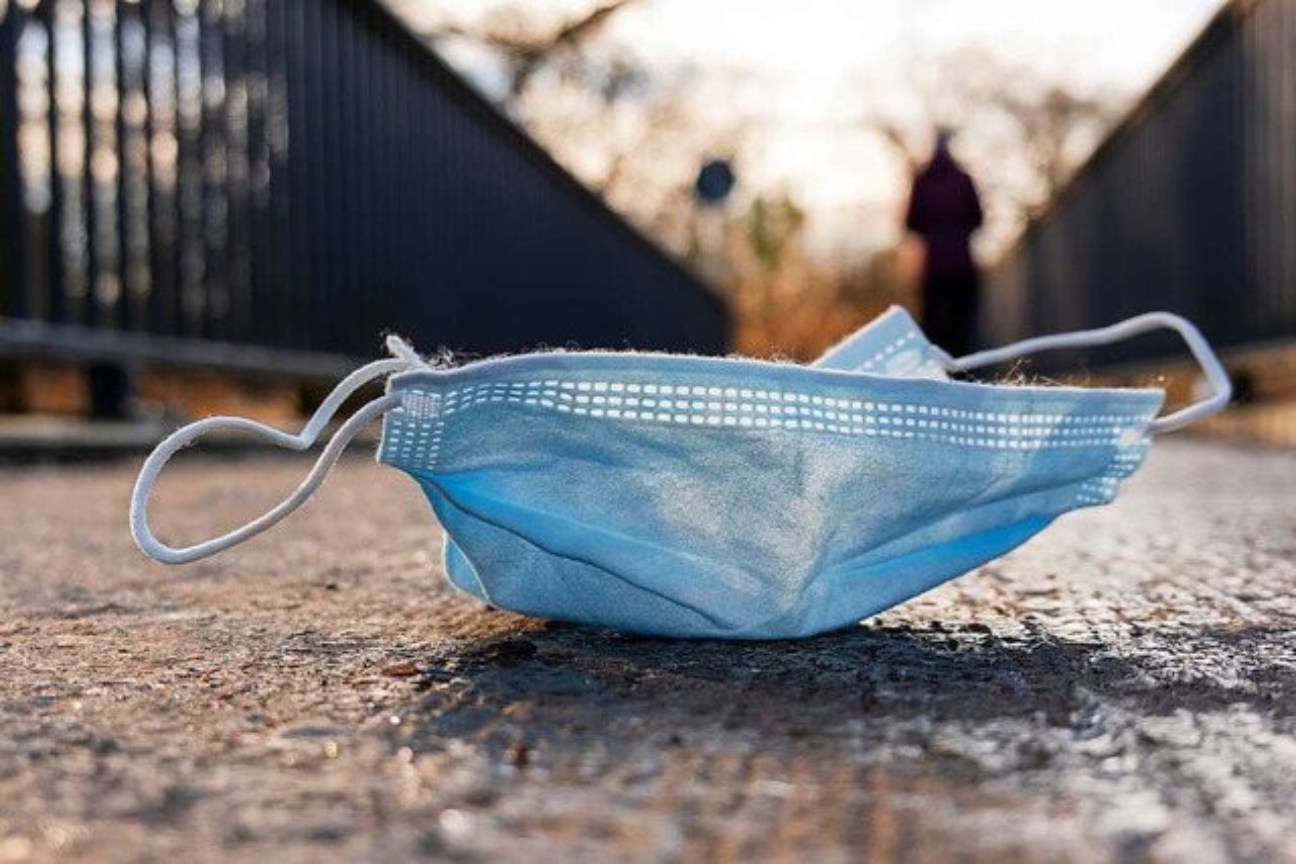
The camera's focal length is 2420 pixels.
What's the range from the camera to the mask ear loop located at [1118, 336]?
A. 299 mm
B. 614 mm
C. 428 mm
B.
What's the range from the camera to the discarded face mask located at [732, 470]?
A. 523 mm
B. 3081 mm
C. 1706 mm
D. 945 mm
A.
What's the range from the camera to the surface at [578, 498]?
A. 522 mm
B. 835 mm
A.
What's the range from the camera to the surface at [782, 393]?
A. 521 mm
B. 251 mm
A.
